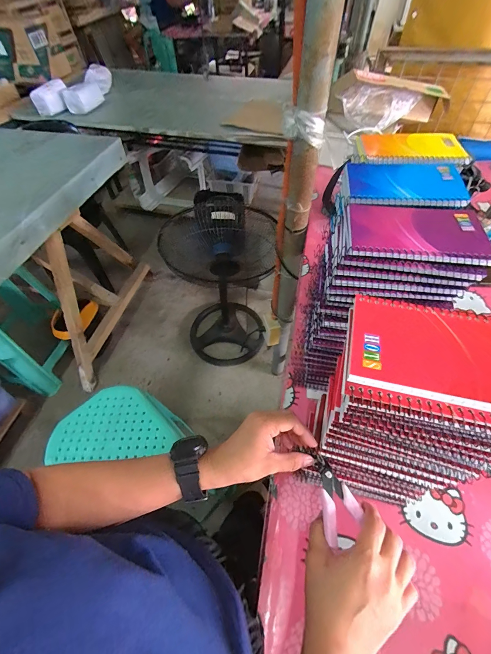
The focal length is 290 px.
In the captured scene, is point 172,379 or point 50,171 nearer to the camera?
point 50,171

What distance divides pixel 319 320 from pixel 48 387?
1.47m

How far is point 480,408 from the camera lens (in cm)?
19.0

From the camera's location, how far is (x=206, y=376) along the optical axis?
4.777ft

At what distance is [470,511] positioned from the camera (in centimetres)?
38.6

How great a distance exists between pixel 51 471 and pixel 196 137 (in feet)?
5.48

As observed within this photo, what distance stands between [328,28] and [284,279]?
0.58 meters

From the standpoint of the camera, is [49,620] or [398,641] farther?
[398,641]

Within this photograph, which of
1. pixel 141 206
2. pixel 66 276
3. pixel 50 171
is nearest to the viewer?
pixel 50 171

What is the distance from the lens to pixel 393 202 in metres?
0.33

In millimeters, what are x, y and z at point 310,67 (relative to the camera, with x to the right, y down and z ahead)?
(112, -447, 493)

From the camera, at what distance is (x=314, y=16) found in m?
0.45

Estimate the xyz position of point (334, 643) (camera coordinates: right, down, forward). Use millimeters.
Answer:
(71, 254, 229)

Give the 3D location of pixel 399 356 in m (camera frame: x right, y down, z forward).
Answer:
(0.116, 0.022, 0.215)

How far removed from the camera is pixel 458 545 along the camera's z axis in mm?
365

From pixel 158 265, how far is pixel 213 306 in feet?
1.73

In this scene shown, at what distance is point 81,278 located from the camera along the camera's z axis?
52.60 inches

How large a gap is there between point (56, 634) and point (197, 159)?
213.2 cm

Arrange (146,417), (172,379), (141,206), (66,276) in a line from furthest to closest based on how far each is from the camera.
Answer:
(141,206)
(172,379)
(66,276)
(146,417)

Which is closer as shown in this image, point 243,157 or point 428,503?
point 428,503

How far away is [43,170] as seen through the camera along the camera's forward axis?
1.00 metres

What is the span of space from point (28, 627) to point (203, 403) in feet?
4.12

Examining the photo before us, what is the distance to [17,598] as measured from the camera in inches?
5.87
